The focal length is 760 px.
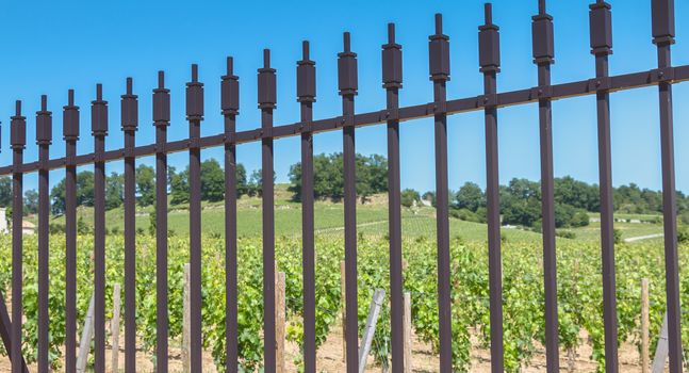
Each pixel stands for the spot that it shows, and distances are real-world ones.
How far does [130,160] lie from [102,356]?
92 centimetres

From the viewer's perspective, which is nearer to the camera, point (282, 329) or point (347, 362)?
point (347, 362)

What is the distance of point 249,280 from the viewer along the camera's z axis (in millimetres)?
9742

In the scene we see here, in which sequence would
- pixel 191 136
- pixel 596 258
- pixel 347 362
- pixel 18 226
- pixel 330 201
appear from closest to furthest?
pixel 347 362 → pixel 191 136 → pixel 18 226 → pixel 596 258 → pixel 330 201

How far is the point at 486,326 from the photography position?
1005cm

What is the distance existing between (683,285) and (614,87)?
9242mm

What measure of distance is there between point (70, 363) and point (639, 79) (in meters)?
2.88

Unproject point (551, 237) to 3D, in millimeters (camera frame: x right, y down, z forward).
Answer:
(593, 145, 2186)

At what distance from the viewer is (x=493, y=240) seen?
2271 mm

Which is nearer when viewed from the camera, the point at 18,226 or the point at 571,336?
the point at 18,226

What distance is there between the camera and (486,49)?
91.3 inches

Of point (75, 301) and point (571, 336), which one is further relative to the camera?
point (571, 336)

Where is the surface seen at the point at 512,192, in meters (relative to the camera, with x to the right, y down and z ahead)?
(6.09, 0.21, 27.56)

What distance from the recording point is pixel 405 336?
7.28 metres

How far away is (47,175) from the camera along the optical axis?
12.6ft

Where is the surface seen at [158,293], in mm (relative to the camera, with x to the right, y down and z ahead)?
(-789, 453, 3225)

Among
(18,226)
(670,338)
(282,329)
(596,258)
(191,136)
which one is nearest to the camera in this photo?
(670,338)

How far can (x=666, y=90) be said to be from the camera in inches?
80.8

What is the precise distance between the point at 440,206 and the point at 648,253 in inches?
797

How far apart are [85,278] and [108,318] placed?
1.19m

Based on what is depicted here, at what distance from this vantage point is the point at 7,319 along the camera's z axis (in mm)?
4152

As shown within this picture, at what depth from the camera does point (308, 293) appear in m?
2.73

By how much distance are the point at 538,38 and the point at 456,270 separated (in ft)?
29.1
